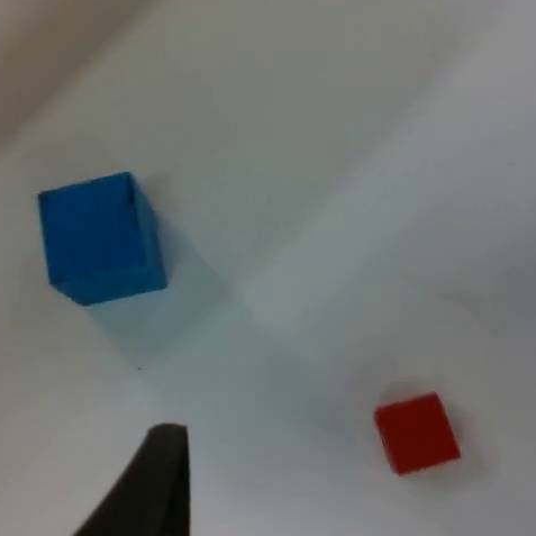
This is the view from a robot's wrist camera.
(1) The red block at x=416, y=432: how wide?
Solution: 3 cm
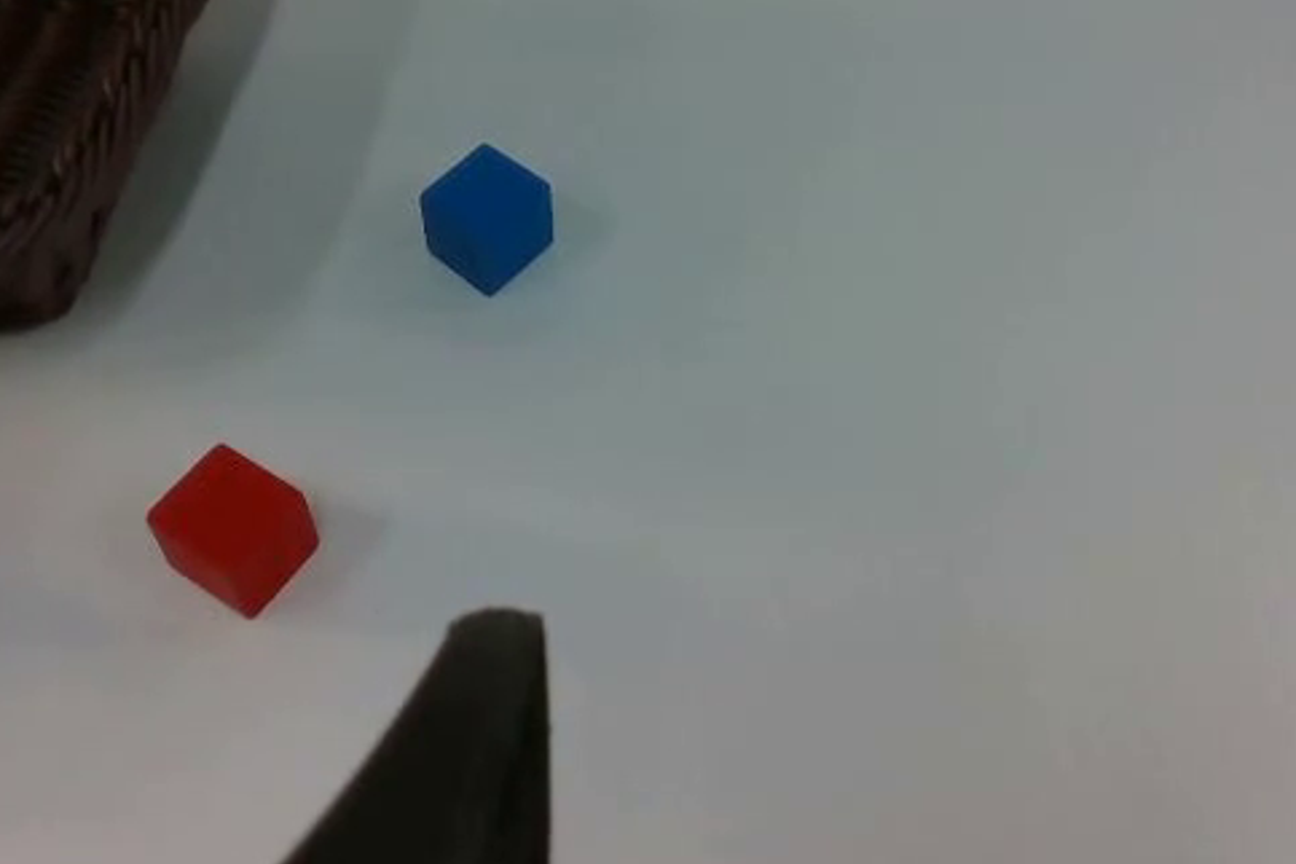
(2) The small blue cube at x=487, y=221: how wide?
Solution: 4 cm
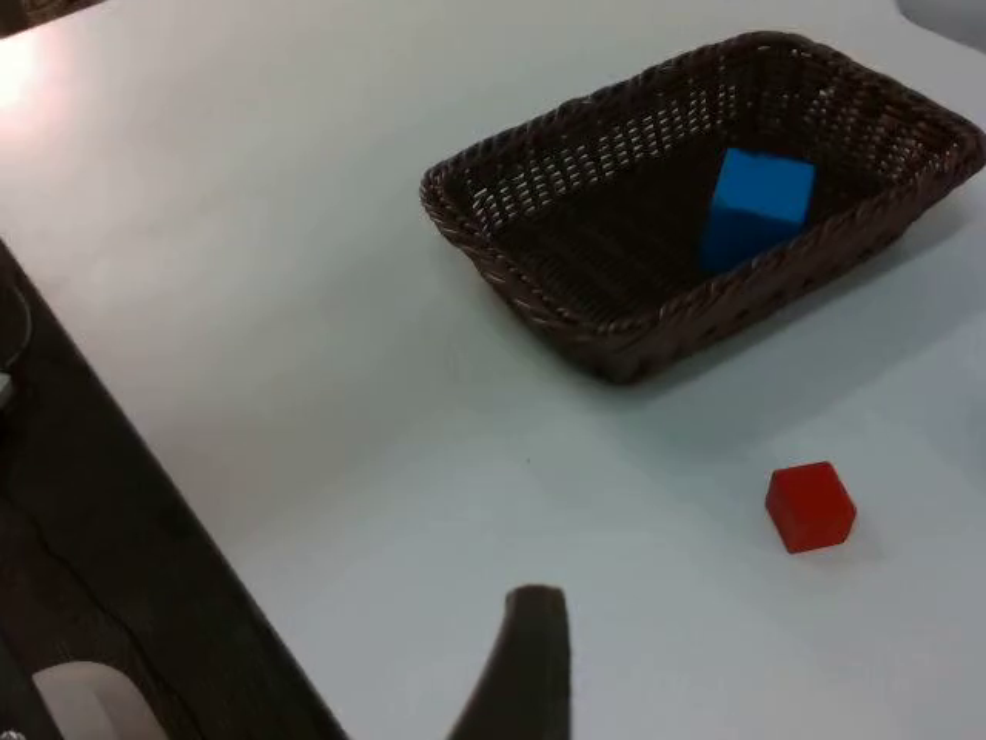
(3) The red cube: how wide?
Solution: 4 cm
